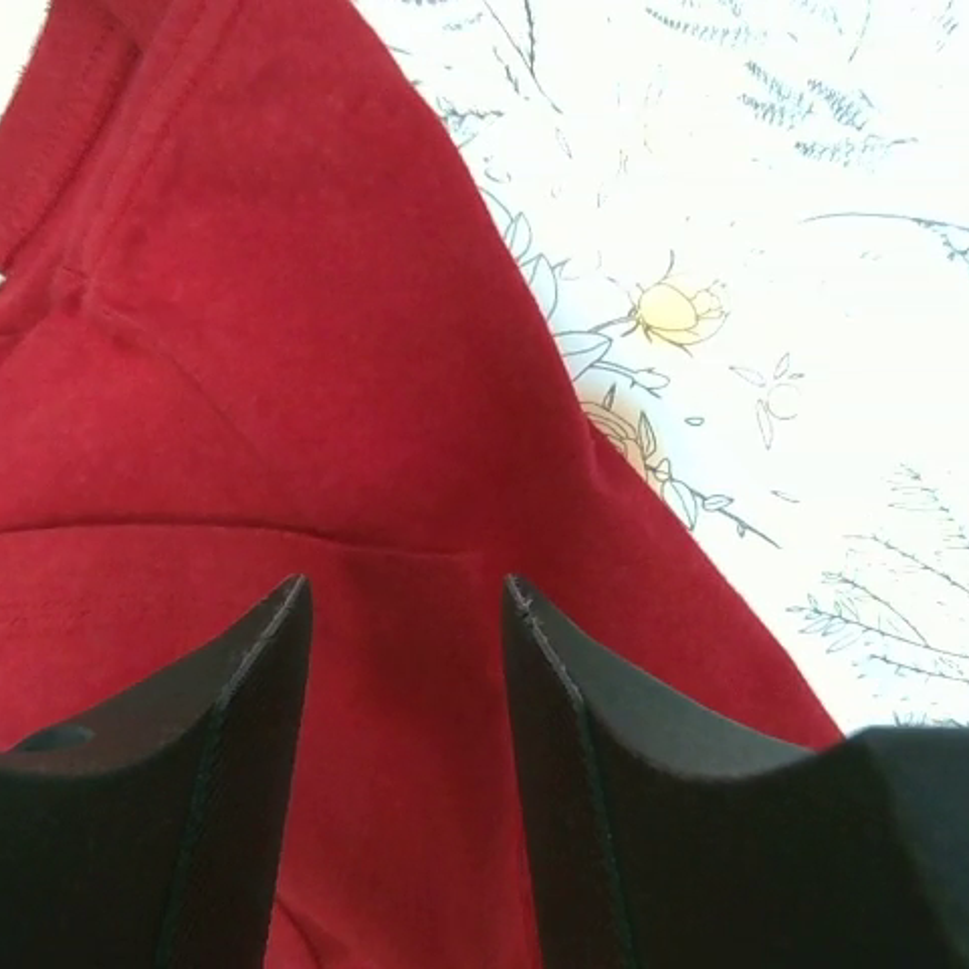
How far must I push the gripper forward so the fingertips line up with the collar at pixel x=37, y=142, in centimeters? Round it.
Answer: Roughly 12 cm.
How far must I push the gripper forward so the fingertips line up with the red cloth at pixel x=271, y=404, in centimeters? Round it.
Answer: Roughly 5 cm.
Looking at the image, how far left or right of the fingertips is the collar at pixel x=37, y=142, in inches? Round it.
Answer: 4 in left.
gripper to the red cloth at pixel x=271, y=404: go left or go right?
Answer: Left.
